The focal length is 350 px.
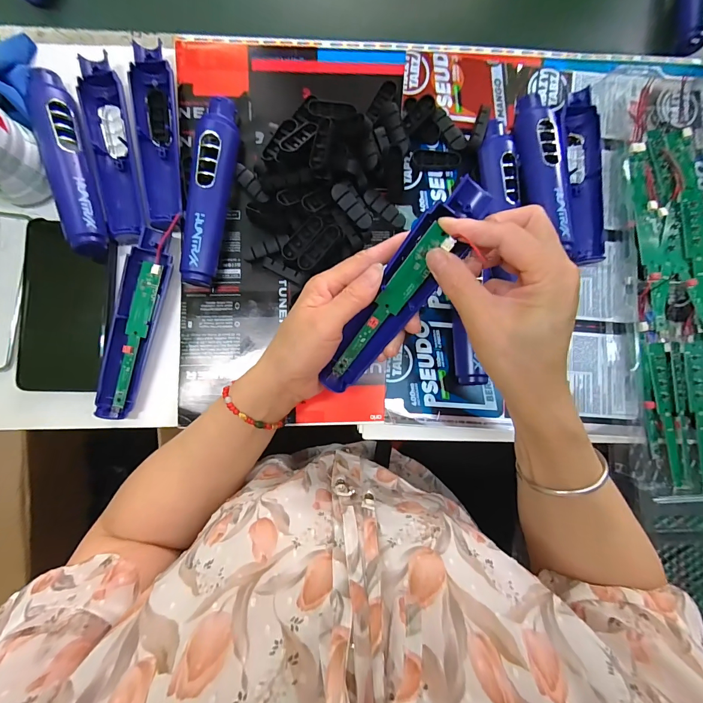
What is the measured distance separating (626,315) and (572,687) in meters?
0.312

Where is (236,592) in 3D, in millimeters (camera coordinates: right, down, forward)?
(-61, 127, 185)

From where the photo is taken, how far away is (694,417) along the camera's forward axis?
0.350 meters

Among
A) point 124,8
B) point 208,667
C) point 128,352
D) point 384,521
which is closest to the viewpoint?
point 208,667

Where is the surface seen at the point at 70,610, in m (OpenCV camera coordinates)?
(-0.170, 0.157, 0.214)

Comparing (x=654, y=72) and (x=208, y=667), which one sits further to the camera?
(x=654, y=72)

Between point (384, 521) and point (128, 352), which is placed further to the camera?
point (128, 352)

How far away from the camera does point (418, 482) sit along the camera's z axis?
41.6 cm

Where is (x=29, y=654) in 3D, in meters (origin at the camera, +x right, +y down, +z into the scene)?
(-0.164, 0.154, 0.180)

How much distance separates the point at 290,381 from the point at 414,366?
138 mm

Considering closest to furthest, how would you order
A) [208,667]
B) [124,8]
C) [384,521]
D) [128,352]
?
[208,667] → [384,521] → [128,352] → [124,8]

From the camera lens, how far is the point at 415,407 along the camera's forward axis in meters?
0.337

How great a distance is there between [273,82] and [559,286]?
33.6cm

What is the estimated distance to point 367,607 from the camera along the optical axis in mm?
182

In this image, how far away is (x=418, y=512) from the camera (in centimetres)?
24.5

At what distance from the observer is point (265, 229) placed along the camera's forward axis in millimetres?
341

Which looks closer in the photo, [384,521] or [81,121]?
[384,521]

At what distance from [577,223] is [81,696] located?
49.0 cm

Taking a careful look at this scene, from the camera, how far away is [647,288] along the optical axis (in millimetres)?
340

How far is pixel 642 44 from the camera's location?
41.5 cm

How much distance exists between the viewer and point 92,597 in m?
0.221

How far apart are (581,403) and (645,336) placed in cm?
9.1

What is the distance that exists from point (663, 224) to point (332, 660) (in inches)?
18.15
